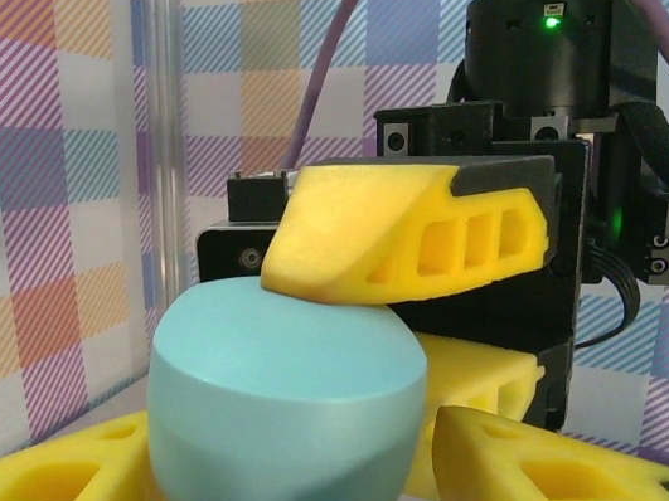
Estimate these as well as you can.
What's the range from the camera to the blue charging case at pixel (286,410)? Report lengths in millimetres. 56 millimetres
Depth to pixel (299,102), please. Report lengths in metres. 0.658 metres
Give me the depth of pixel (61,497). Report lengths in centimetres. 6.7 centimetres
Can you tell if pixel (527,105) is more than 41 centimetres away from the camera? Nope
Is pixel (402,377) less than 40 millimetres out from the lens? Nope
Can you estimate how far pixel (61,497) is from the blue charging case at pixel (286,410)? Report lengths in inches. 1.5 inches
